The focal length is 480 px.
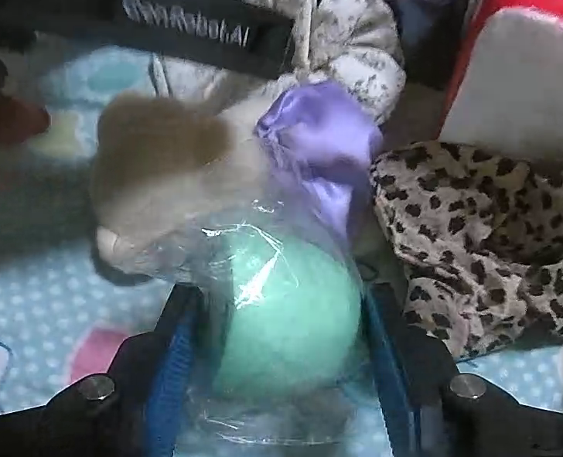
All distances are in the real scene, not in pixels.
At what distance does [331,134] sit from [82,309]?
0.09 metres

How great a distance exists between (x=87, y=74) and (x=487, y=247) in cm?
17.3

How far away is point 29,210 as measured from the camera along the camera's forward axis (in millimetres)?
157

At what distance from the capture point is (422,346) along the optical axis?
91 mm

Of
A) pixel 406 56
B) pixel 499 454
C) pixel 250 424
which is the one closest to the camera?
pixel 499 454

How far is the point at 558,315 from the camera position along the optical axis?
12.0cm

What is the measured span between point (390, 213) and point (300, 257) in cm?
3.0

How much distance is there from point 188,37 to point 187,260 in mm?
52

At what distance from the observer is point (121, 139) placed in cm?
13.7

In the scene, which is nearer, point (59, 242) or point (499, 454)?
point (499, 454)

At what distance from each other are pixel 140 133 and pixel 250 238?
0.06 m

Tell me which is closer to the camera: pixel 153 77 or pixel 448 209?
pixel 448 209

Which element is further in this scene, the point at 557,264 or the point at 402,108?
the point at 402,108

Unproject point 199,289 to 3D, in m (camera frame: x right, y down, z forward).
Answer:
(-0.019, 0.014, 0.108)

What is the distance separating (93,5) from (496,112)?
0.10m

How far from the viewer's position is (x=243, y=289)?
97 millimetres

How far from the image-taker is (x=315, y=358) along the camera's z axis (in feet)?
0.34

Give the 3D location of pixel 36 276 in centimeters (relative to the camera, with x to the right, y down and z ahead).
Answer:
(-8.1, 1.8, 14.4)

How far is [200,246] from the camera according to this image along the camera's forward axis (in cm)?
10.8

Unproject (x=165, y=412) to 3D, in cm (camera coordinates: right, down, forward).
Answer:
(-2.1, 3.4, 8.1)

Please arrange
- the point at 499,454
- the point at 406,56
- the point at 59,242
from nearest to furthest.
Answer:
the point at 499,454 < the point at 59,242 < the point at 406,56

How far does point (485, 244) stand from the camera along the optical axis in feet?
0.41

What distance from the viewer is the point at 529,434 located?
0.223ft
